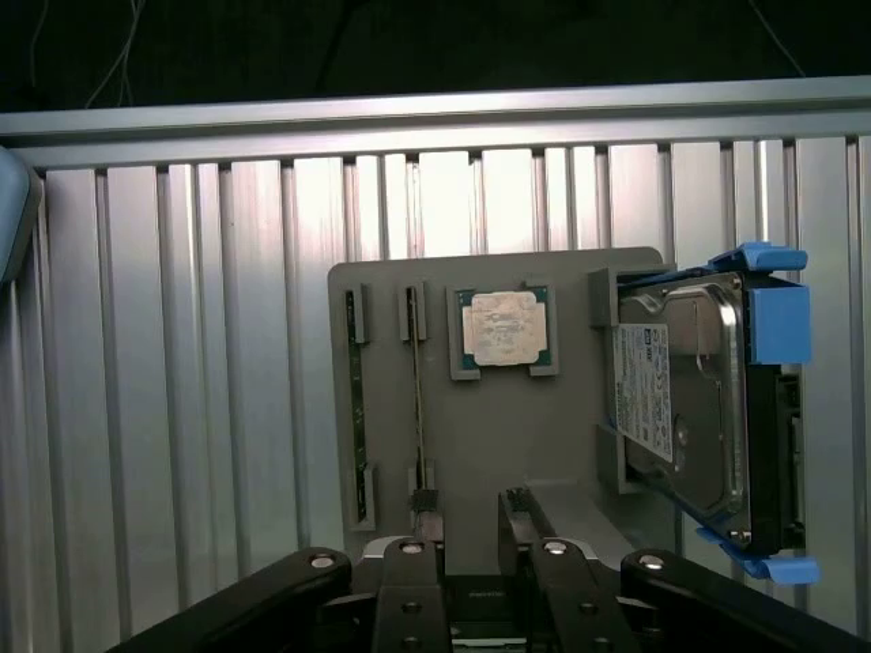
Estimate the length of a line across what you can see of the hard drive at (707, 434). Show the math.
True size ≈ 10.0 cm
Edges: (703, 274), (710, 530)
Size in the image = sqrt((710 - 703)^2 + (530 - 274)^2) = 256 px
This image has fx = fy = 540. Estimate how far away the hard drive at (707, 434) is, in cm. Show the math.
Distance from the camera = focal length * true size / size in the image = 540 * 10.0 / 256 = 21.1 cm
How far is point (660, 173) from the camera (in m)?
0.339
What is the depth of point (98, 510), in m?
0.342
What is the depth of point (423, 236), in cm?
33.9
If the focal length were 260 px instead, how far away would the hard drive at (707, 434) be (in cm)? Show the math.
Distance from the camera = focal length * true size / size in the image = 260 * 10.0 / 256 = 10.2 cm
